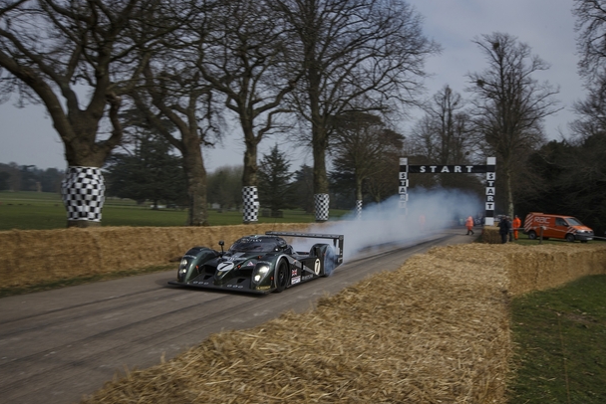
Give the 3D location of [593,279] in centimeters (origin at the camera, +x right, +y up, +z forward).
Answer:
(1120, -298, 1893)

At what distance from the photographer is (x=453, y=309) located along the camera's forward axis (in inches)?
226

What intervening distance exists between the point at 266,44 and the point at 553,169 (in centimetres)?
3994

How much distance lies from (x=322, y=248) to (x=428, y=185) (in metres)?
48.5

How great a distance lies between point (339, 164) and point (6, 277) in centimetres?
5302

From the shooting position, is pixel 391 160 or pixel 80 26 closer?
pixel 80 26

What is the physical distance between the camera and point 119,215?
4165 centimetres

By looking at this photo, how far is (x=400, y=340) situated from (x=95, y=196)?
47.9ft

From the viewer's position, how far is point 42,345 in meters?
6.49

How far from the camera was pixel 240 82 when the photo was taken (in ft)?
84.3

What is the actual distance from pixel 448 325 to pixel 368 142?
45.4 metres

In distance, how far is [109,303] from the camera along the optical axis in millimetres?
9330

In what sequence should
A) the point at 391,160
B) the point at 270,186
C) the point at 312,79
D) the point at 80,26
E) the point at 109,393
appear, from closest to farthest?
1. the point at 109,393
2. the point at 80,26
3. the point at 312,79
4. the point at 391,160
5. the point at 270,186

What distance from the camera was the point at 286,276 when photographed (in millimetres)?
11393

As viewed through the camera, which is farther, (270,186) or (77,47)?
(270,186)

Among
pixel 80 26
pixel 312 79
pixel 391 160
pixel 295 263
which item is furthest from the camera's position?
pixel 391 160

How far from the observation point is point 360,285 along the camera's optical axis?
22.7 feet

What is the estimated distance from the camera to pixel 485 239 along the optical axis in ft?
95.4

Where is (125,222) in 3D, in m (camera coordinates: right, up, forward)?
(-11.50, -1.32, 32.06)

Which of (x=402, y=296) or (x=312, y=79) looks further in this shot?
(x=312, y=79)

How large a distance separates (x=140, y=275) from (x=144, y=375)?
10.7 m

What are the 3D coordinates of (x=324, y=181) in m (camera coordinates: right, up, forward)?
(1.50, 1.43, 34.64)

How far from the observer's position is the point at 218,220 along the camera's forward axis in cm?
4733
